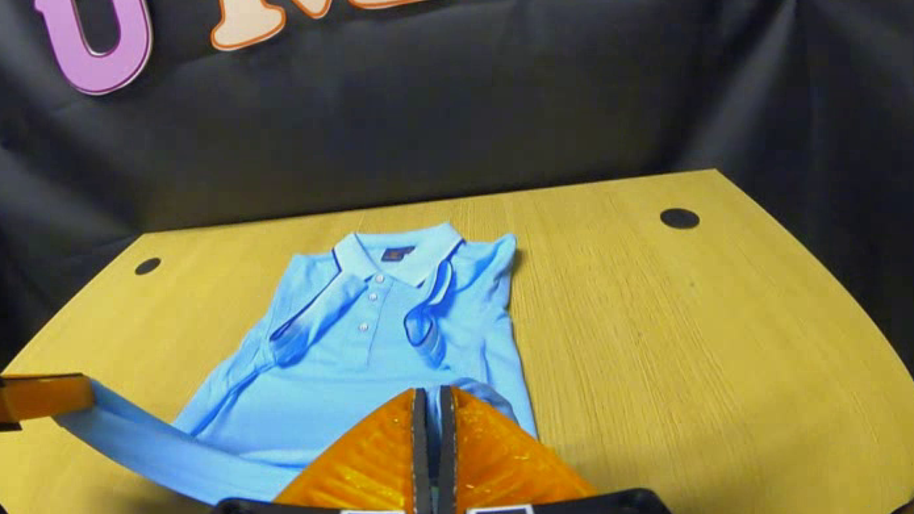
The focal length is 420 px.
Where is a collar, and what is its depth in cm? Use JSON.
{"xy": [437, 239], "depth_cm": 55.1}
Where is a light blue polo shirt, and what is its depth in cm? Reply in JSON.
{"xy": [384, 322], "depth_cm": 42.4}
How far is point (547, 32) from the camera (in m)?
0.526
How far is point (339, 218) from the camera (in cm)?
67.1
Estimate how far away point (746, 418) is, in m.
0.227
